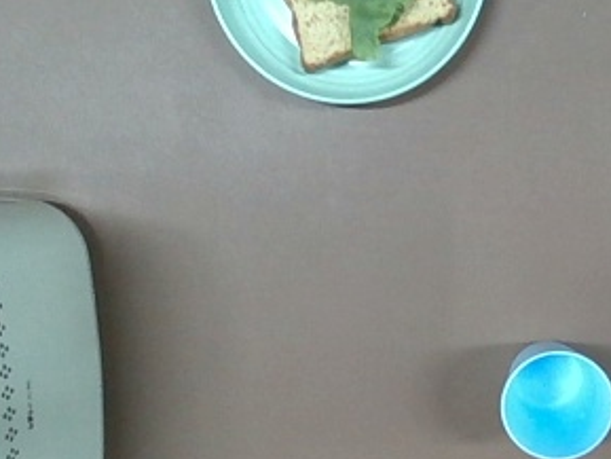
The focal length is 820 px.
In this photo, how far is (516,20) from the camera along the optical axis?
0.593m

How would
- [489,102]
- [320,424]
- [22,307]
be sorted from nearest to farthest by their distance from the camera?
[22,307]
[489,102]
[320,424]

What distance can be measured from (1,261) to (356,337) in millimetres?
248

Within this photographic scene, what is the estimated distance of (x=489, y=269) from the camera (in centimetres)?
61.0

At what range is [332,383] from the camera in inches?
25.18

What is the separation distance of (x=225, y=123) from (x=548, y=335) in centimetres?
29.1

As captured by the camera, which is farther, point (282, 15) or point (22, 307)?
point (282, 15)

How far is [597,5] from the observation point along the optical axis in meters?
0.581

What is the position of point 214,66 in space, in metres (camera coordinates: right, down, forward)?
(-0.064, -0.118, 0.639)

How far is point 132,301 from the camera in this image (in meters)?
0.665

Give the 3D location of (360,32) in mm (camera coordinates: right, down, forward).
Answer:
(39, -135, 582)

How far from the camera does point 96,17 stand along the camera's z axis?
654mm

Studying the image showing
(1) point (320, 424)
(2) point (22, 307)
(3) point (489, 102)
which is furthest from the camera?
(1) point (320, 424)

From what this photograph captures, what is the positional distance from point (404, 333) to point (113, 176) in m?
0.250

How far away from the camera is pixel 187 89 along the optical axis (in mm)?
645

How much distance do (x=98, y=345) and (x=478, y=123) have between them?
331mm

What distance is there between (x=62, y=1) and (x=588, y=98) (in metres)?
0.392

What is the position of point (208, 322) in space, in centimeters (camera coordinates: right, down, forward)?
(-7.4, 7.3, 65.5)

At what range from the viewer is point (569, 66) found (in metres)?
0.588

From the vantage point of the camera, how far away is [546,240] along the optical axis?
599mm

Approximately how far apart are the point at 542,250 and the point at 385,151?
0.139m

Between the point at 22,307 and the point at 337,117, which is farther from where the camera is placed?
the point at 337,117
